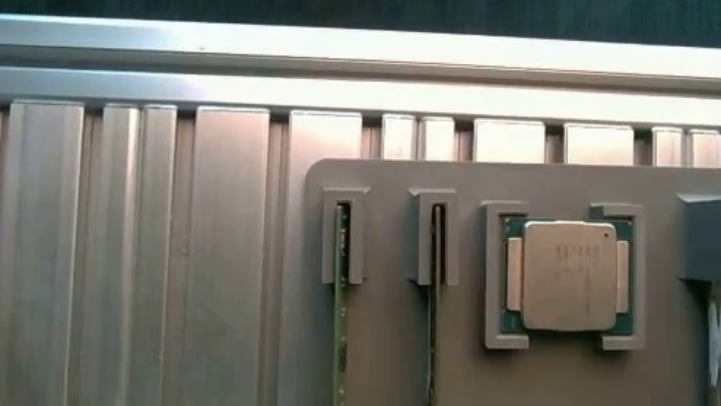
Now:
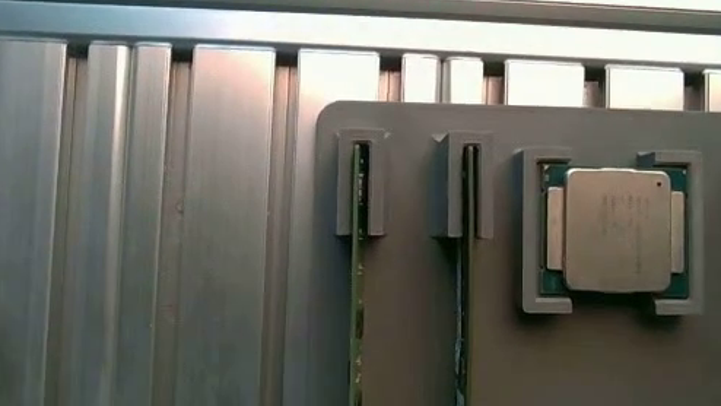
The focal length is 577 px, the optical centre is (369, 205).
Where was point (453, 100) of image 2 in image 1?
[427, 155]
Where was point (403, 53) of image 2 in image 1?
[383, 114]
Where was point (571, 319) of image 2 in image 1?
[529, 352]
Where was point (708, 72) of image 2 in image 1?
[656, 129]
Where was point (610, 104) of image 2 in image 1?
[567, 159]
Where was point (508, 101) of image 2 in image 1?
[476, 156]
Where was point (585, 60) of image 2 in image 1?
[546, 119]
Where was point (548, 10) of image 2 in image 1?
[513, 74]
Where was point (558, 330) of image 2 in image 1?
[518, 362]
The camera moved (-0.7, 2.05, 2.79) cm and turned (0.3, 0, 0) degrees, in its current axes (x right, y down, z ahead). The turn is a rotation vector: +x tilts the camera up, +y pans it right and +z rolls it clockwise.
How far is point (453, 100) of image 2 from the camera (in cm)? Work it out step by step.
Same point in image 1: (427, 155)
Lens distortion: small
With the camera's turn undone = (427, 155) rotated by (-0.3, 0, 0) degrees = (427, 158)
Shift in y = 158 − 100 = 58 px
Pixels from centre = 158 − 205 = -47 px
Depth = (focal length × move down − pixels from centre × move ahead) / shift = (577 × 2.05 − (-47) × 2.79) / 58 = (1182.85 − (-131.13)) / 58 = 1313.98 / 58 = 22.7 cm
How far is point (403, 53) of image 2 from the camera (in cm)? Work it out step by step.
Same point in image 1: (383, 114)
Lens distortion: small
With the camera's turn undone = (383, 114) rotated by (-0.3, 0, 0) degrees = (383, 117)
Shift in y = 117 − 53 = 64 px
Pixels from centre = 117 − 205 = -88 px
Depth = (focal length × move down − pixels from centre × move ahead) / shift = (577 × 2.05 − (-88) × 2.79) / 64 = (1182.85 − (-245.52)) / 64 = 1428.37 / 64 = 22.3 cm
